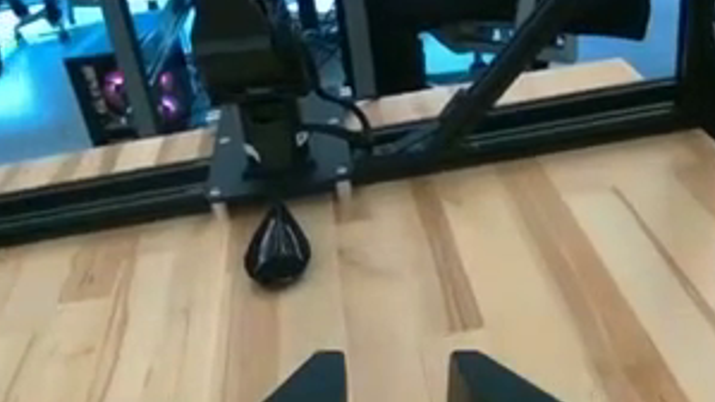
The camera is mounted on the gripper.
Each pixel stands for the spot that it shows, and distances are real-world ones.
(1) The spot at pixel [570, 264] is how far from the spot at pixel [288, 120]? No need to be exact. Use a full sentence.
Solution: The spot at pixel [288, 120] and the spot at pixel [570, 264] sit about 0.26 m from each other.
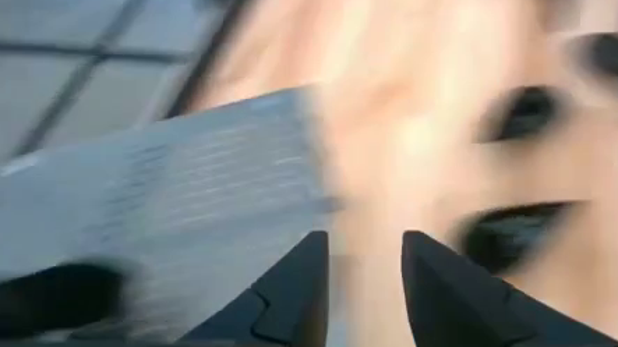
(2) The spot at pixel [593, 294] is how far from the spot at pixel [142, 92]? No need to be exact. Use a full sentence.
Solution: The spot at pixel [142, 92] and the spot at pixel [593, 294] sit about 1.92 m from each other.
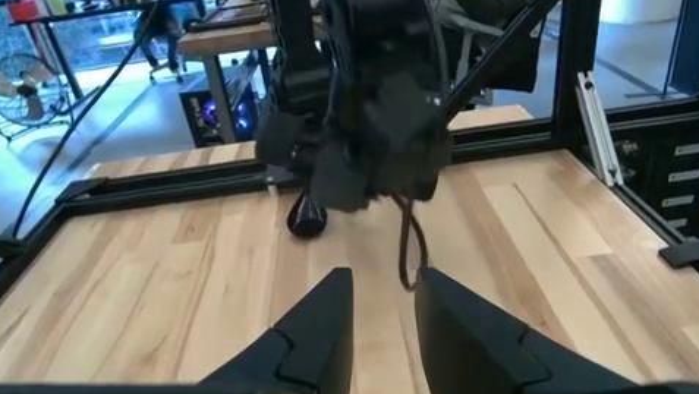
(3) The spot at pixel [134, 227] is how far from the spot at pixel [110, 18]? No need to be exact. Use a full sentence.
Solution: The spot at pixel [110, 18] and the spot at pixel [134, 227] sit about 3.94 m from each other.
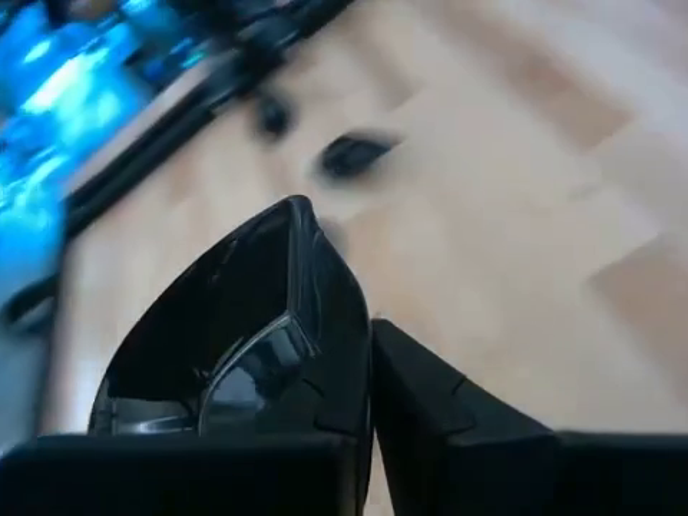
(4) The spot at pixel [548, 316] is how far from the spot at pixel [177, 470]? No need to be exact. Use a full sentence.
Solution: The spot at pixel [177, 470] and the spot at pixel [548, 316] sit about 0.26 m from each other.
